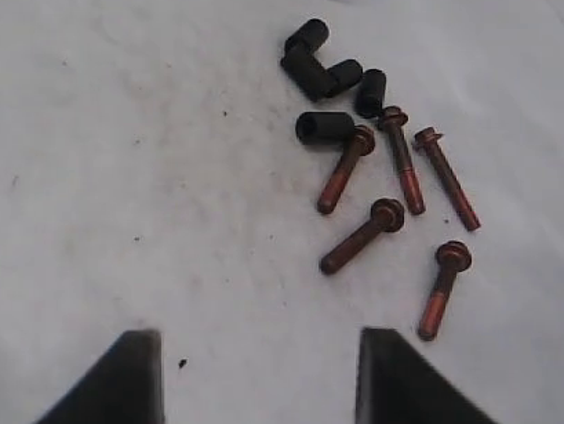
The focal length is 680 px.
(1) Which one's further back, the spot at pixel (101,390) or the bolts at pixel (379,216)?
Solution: The bolts at pixel (379,216).
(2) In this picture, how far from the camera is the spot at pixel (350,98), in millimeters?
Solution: 442 millimeters.
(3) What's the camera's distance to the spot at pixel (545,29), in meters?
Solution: 0.802 meters.
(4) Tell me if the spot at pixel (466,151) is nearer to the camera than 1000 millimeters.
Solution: Yes.
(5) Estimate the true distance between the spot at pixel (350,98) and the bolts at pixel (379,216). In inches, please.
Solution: 4.1 inches.
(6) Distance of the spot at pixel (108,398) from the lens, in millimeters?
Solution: 92 millimeters.
